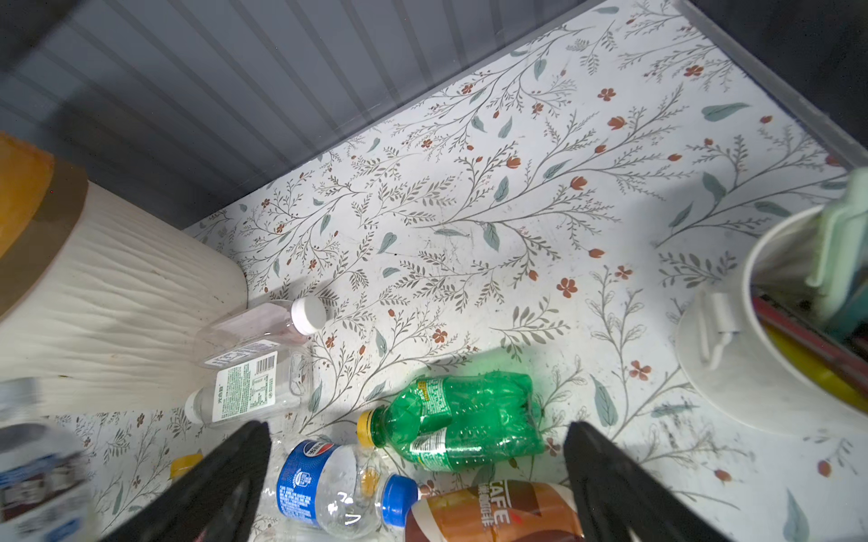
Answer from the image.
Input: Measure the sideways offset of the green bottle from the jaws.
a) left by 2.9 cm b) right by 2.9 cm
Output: b
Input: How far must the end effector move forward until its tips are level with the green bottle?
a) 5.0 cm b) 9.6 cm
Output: b
